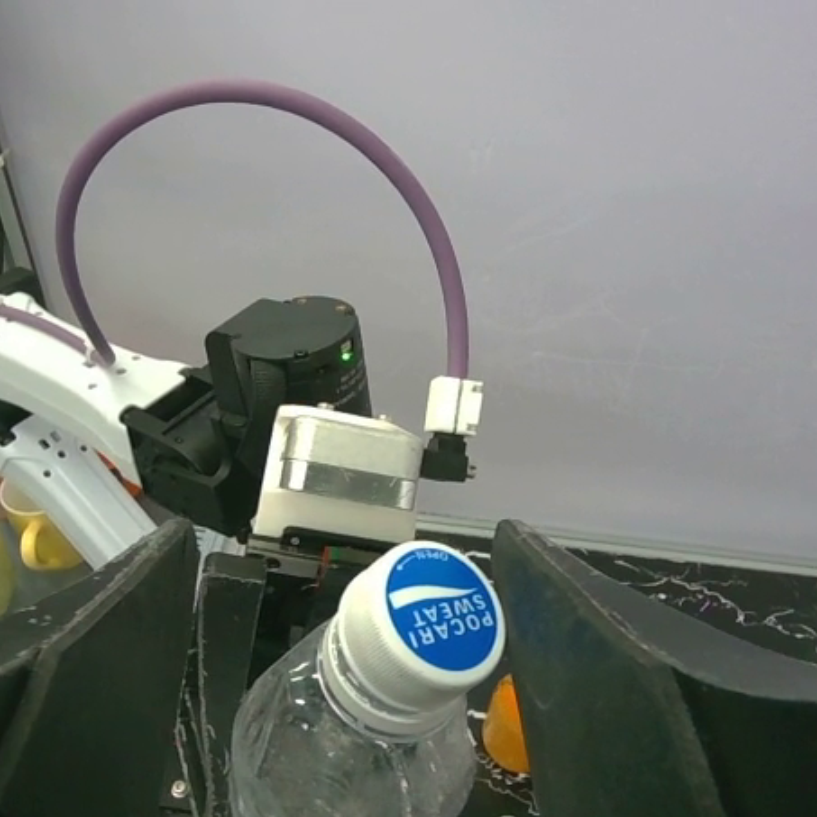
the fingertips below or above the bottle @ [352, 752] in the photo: above
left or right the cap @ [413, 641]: right
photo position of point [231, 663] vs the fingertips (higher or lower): lower
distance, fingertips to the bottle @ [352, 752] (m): 0.05
